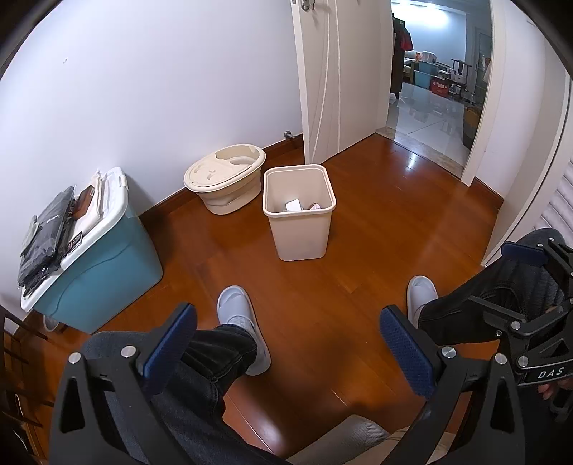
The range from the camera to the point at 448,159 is 121.0 cm.
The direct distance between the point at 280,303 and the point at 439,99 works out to 416.9 cm.
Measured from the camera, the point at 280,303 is 73.1 cm away.
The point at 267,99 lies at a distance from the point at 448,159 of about 133.6 cm.
